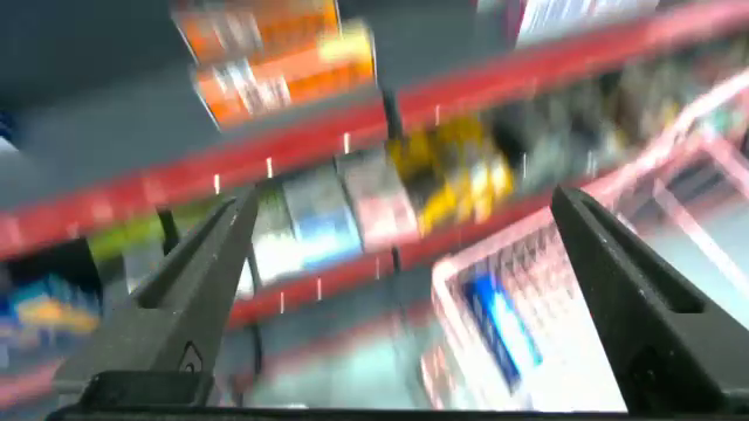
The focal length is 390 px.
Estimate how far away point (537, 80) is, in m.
0.459
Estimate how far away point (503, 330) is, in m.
0.544
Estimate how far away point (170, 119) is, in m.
0.429
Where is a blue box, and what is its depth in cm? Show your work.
Pixel: (503, 329)
Opposite edges: (475, 277), (526, 373)
Apparent size = √((526 − 475)² + (373 − 277)²) = 109 px
True size ≈ 14.7 cm
Depth = focal length × true size / apparent size = 390 × 14.7 / 109 = 52.6 cm
